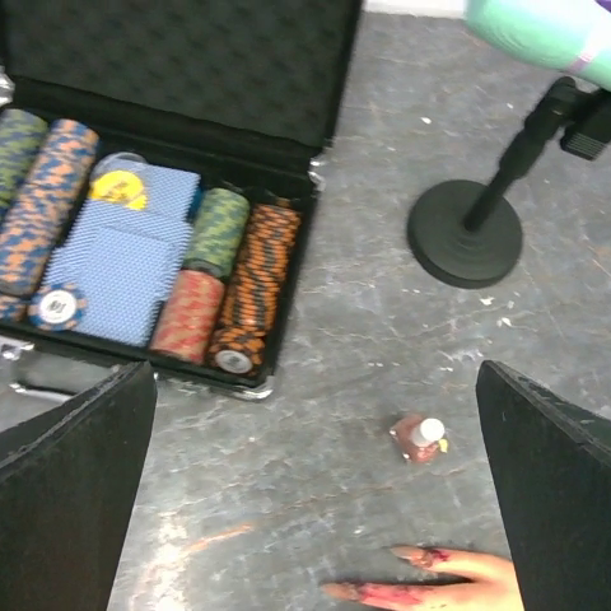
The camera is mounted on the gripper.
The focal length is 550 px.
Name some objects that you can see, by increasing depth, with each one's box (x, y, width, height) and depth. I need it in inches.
1. small brown bottle: [391, 415, 55, 48]; 15.5 in
2. poker chip: [150, 270, 75, 94]; 16.2 in
3. poker chip: [207, 327, 59, 49]; 16.3 in
4. poker chip: [28, 283, 60, 48]; 16.7 in
5. poker chip: [183, 188, 66, 92]; 17.4 in
6. blue playing card deck: [43, 200, 149, 146]; 17.4 in
7. yellow round object: [90, 171, 56, 39]; 18.4 in

